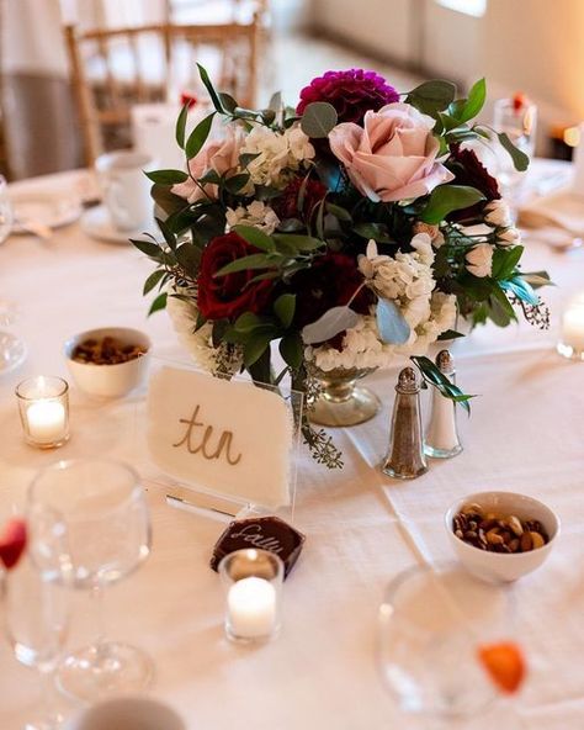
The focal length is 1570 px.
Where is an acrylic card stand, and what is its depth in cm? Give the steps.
Pixel: (219, 442)
Edges: (146, 400), (295, 483)
Apparent span = sqrt((295 - 146)^2 + (483 - 400)^2) = 171 px
Physical span ≈ 16.3 cm
Distance from the camera = focal length * physical span / apparent span = 1570 * 16.3 / 171 = 149.7 cm
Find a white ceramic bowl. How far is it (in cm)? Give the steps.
Pixel: (502, 559)
Edges: (455, 551), (558, 518)
Apparent span = sqrt((558 - 455)^2 + (551 - 518)^2) = 108 px
Physical span ≈ 9.5 cm
Distance from the camera = focal length * physical span / apparent span = 1570 * 9.5 / 108 = 138.1 cm
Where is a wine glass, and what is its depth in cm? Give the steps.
Pixel: (95, 562)
Edges: (88, 459), (107, 693)
Apparent span = sqrt((107 - 88)^2 + (693 - 459)^2) = 235 px
Physical span ≈ 18.3 cm
Distance from the camera = focal length * physical span / apparent span = 1570 * 18.3 / 235 = 122.3 cm
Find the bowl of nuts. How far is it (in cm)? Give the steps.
Pixel: (502, 534)
Edges: (446, 530), (556, 538)
Apparent span = sqrt((556 - 446)^2 + (538 - 530)^2) = 110 px
Physical span ≈ 9.9 cm
Distance from the camera = focal length * physical span / apparent span = 1570 * 9.9 / 110 = 141.3 cm
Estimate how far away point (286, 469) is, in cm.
145.8
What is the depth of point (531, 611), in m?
1.36
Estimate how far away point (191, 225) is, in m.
1.58
